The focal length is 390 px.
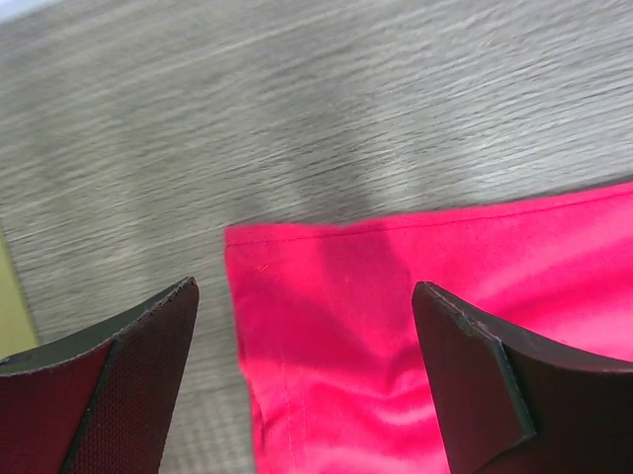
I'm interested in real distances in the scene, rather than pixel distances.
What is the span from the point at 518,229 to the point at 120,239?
0.570 feet

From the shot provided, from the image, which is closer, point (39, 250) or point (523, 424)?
point (523, 424)

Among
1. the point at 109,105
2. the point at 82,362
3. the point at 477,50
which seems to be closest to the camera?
the point at 82,362

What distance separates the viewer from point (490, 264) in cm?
15.8

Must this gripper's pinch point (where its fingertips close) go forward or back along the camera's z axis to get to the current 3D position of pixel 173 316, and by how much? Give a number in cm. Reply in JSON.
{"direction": "back", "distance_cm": 2.8}

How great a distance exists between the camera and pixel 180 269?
17.7cm

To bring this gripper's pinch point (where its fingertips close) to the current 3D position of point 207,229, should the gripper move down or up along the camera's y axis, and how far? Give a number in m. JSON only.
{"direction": "up", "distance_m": 0.022}

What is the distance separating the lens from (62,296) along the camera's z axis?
0.187 meters

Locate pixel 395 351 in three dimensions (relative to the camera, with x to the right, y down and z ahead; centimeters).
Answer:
(3.4, 4.9, 16.9)

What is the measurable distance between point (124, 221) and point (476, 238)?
0.155m

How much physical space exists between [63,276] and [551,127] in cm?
22.4

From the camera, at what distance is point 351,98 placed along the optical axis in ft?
0.513

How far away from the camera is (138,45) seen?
0.164 metres

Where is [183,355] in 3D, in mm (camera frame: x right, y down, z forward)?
(-45, 40, 131)

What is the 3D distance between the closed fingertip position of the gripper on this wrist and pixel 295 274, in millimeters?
22

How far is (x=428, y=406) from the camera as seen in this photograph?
6.73 inches

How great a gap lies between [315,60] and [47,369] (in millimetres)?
139

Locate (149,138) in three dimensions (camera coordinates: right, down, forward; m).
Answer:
(-0.074, -0.044, 0.170)

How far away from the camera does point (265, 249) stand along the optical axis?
17.0cm

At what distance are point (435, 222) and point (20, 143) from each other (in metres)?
0.191

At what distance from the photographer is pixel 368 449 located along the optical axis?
17.7 centimetres

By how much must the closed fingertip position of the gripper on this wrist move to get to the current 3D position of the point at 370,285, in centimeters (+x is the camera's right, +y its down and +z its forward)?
(2.6, 0.2, 1.7)

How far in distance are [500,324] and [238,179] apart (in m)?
0.116

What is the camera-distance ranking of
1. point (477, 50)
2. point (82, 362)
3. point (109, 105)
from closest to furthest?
1. point (82, 362)
2. point (477, 50)
3. point (109, 105)

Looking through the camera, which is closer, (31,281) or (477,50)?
(477,50)

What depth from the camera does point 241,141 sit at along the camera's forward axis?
16.5 centimetres
